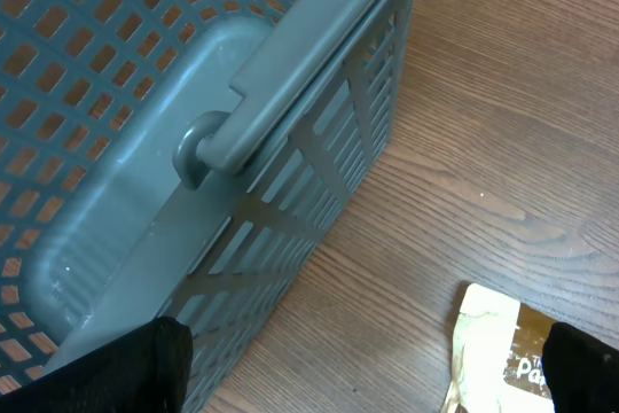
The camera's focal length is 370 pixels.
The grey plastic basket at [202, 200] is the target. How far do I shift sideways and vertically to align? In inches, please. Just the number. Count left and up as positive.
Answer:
(1.6, 1.3)
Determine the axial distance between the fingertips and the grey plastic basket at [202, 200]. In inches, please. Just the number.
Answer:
0.6
